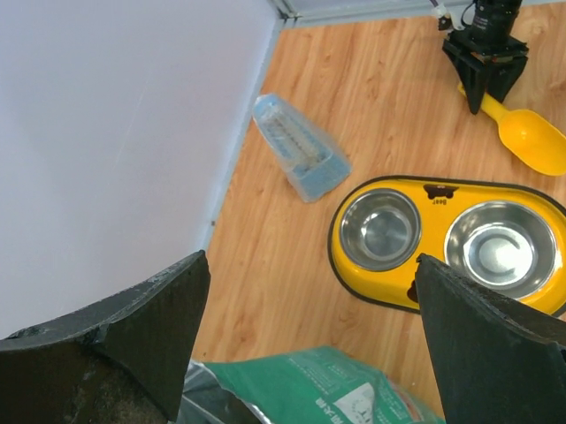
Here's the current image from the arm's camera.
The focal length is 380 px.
Question: Please tell me the depth of pixel (87, 405) as seen from the camera.
A: 15.4 cm B: 32.8 cm C: 69.7 cm D: 7.2 cm
Answer: D

Question: Tell me the distance from the viewpoint to pixel (534, 366).
A: 10.0 cm B: 6.7 cm
Answer: B

Question: Estimate the camera's range to pixel (402, 348).
A: 9.0 cm B: 30.5 cm C: 56.1 cm D: 16.6 cm
Answer: C

Question: How far is pixel (519, 247) from where the picture was taken?
A: 50.1 cm B: 27.8 cm C: 90.3 cm
Answer: A

Question: From the camera, how far is pixel (165, 20)?
A: 70.5 cm B: 31.1 cm C: 106.1 cm D: 46.8 cm
Answer: A

